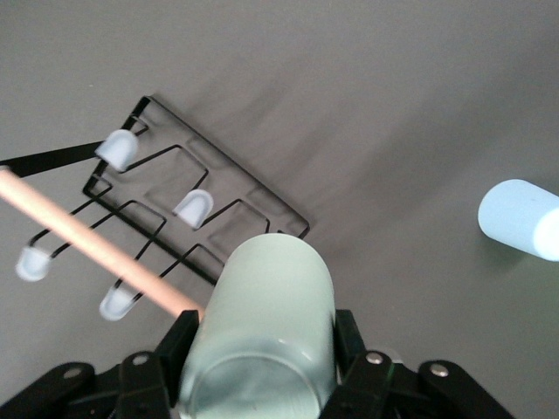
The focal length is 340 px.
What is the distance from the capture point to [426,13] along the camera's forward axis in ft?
1.113

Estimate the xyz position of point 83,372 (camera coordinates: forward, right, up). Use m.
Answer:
(0.104, -0.062, -0.050)

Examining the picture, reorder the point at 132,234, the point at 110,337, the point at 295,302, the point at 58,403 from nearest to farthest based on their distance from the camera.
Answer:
1. the point at 58,403
2. the point at 295,302
3. the point at 132,234
4. the point at 110,337

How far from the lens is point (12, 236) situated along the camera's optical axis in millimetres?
393

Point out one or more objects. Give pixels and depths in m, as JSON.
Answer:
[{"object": "light blue cup", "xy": [520, 218], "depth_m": 0.343}, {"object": "green cup", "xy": [266, 314], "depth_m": 0.124}, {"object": "holder", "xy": [261, 196], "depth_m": 0.388}]

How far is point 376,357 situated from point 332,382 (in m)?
0.020

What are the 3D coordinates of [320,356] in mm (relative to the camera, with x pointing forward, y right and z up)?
(117, 14, -51)

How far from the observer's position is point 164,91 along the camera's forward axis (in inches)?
13.89

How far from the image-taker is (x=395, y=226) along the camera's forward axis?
0.402 meters

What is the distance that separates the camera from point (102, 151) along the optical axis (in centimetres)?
21.8

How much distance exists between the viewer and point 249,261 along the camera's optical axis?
0.173 metres

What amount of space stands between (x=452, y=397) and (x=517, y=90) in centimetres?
38.8

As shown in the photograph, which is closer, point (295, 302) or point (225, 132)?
point (295, 302)

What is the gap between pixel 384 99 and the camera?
0.362 m

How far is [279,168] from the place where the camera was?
1.243 feet

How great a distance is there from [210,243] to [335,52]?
9.92 inches

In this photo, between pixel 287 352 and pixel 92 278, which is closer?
pixel 287 352

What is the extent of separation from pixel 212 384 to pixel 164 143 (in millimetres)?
305
